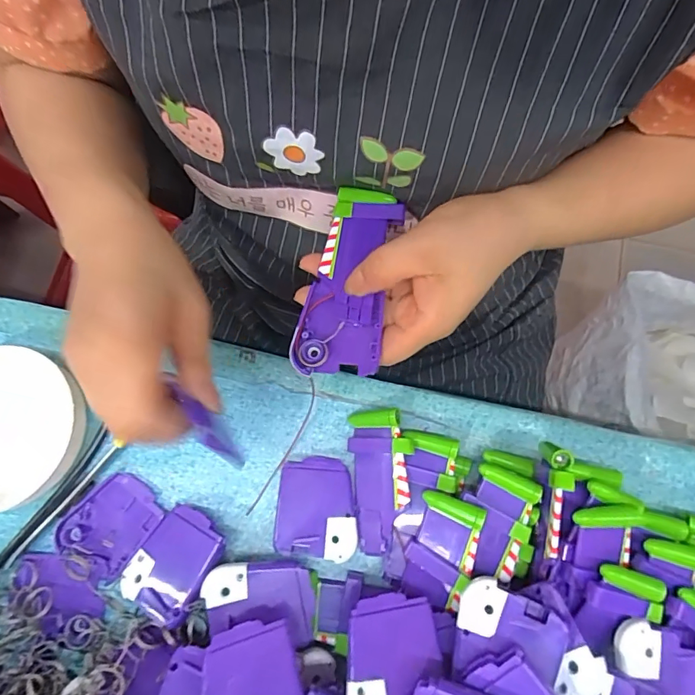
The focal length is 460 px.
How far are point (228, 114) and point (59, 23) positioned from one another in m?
0.127

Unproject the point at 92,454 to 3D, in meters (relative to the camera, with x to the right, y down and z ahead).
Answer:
(-0.173, 0.073, 0.313)

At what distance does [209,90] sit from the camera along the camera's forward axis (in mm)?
236

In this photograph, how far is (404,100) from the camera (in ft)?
0.769

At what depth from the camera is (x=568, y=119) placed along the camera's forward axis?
0.234 m

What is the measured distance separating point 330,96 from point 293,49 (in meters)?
0.029

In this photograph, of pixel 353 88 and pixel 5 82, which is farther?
pixel 5 82

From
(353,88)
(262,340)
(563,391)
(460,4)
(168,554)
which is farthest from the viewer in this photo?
(563,391)

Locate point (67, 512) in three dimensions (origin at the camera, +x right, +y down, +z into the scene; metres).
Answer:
(-0.184, 0.108, 0.302)

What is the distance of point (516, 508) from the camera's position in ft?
0.916

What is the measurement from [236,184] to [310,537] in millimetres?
235

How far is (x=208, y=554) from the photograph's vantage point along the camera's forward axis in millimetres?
282

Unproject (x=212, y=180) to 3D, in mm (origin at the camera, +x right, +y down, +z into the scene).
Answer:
(-90, -112, 309)

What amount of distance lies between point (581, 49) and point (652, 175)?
131 mm

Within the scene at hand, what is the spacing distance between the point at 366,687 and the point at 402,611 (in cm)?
4.0

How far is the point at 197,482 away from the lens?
1.033ft

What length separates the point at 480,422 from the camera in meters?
0.325

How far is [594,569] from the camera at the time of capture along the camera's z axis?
25.8 centimetres

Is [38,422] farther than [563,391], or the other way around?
[563,391]

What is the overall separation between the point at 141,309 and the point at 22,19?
0.196 meters

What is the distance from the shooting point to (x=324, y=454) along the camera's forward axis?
321mm

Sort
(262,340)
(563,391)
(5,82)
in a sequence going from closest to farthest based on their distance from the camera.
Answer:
(5,82) < (262,340) < (563,391)
